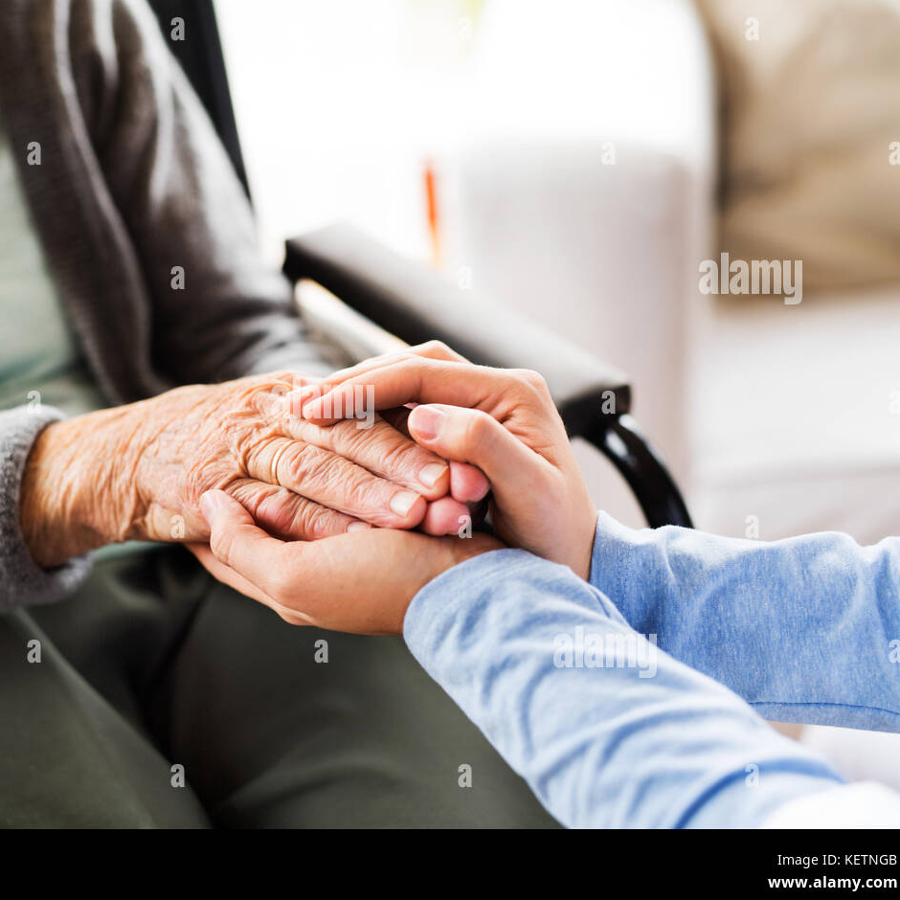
What's the camera depth reading for the wheelchair armrest at <456, 321>, in meters?

0.708 m.

What's the camera depth reading for the surface at <181, 300>, in meters?

0.820 m.

What's the camera depth reading for the surface at <369, 471>, in meters?

0.600 m.

What's the camera depth reading for the surface at <298, 671>, in meters?

0.681 m.

What's the camera depth reading for the surface at <528, 605>, in meters?

0.522 m.

Can you estimate how far the wheelchair armrest at <456, 321> is from the surface at <369, 471>, in meters?

approx 0.142 m

